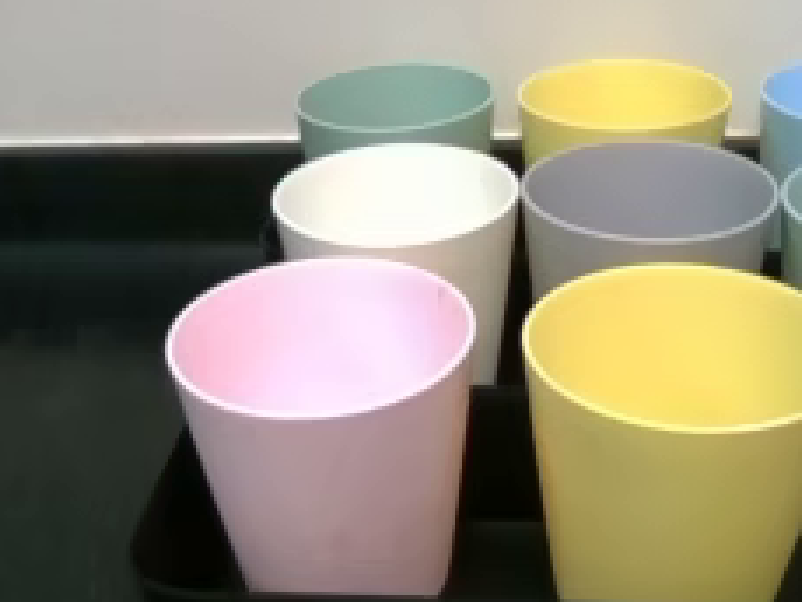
If the arms must not cross, with one working from the image's left and the other from its right, which object goes to the left arm, the yellow cup at (691, 362) or the green cup at (397, 99)?
the green cup
Using a heat-style depth colormap where near is light and far is dark, would the green cup at (397, 99) or the yellow cup at (691, 362) be the darker patch? Answer the green cup at (397, 99) or the yellow cup at (691, 362).
the green cup
In this photo, which edge of the yellow cup at (691, 362) faces toward the green cup at (397, 99): left or right?
left
A robot ignoring depth compares the image sizes of the green cup at (397, 99) and the yellow cup at (691, 362). Would it overestimate or underestimate the true size of the green cup at (397, 99) relative to the yellow cup at (691, 362)?
underestimate
Zoomed in at the bottom of this image and scrolling up, which of the yellow cup at (691, 362) or the green cup at (397, 99) comes into view first?
the yellow cup
